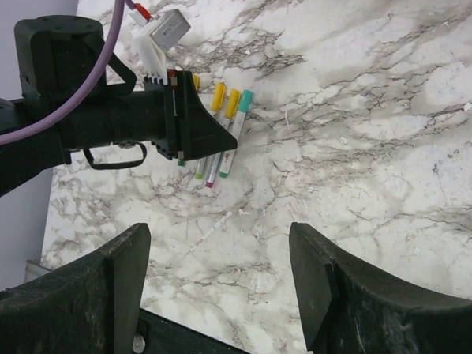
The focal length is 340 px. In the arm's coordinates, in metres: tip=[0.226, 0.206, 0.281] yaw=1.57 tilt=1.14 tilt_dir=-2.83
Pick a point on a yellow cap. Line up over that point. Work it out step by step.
Yellow cap: pixel (234, 96)
Where the gripper would land: (366, 238)
Error right in the image ~ -0.157 m
Error up in the image ~ 0.197 m
Image right, in the arm's axes = (cos(yaw), sin(yaw)) = (cos(1.57), sin(1.57)) = (0.001, 1.000)
Image up, in the arm's axes = (-sin(yaw), cos(yaw)) = (-1.000, 0.001)
Move = error right * image right + error up * image up = -0.157 * (0.001, 1.000) + 0.197 * (-1.000, 0.001) = (-0.197, -0.157) m
Goal = tip + move = (0.226, 0.206) + (-0.197, -0.157) = (0.029, 0.049) m
Length of the move = sqrt((-0.197)**2 + (-0.157)**2) = 0.252 m
Lined up before the move (within 0.02 m)? 0.252 >= 0.02, so no
